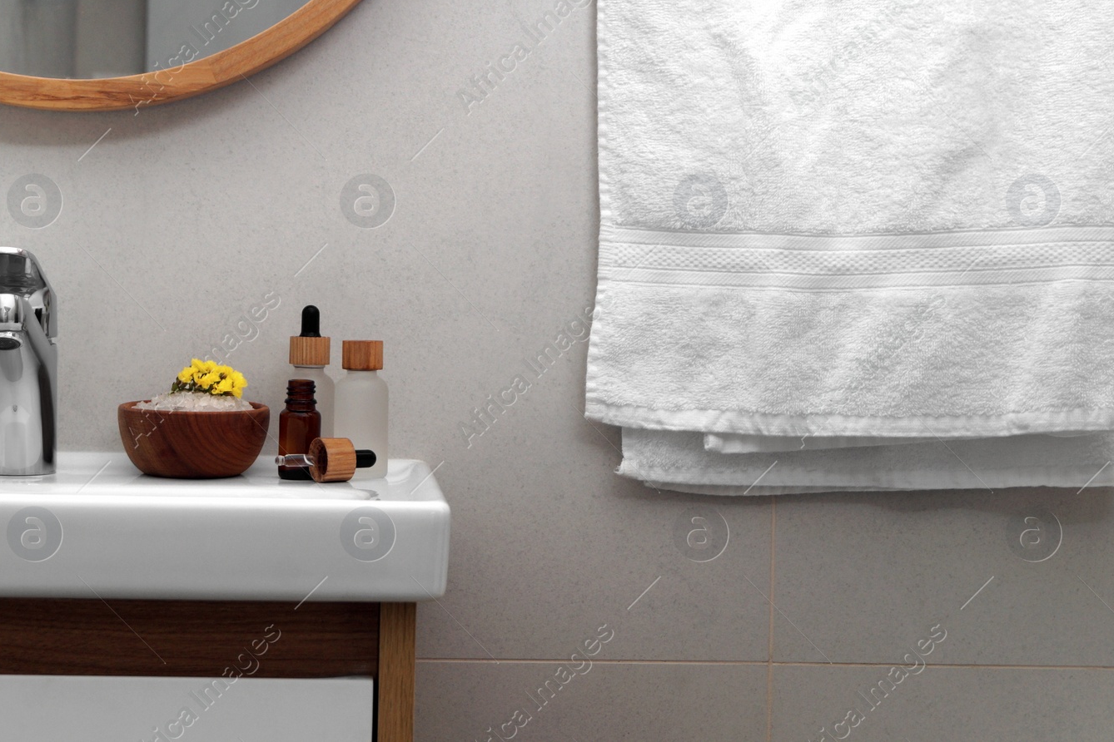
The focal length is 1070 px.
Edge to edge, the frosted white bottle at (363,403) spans 3.5 cm.
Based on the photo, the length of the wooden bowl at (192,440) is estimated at 9.0 cm.
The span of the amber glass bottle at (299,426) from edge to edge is 2.7 cm.
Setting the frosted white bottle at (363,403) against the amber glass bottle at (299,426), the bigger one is the frosted white bottle.
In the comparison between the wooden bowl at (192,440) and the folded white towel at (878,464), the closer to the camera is the wooden bowl.
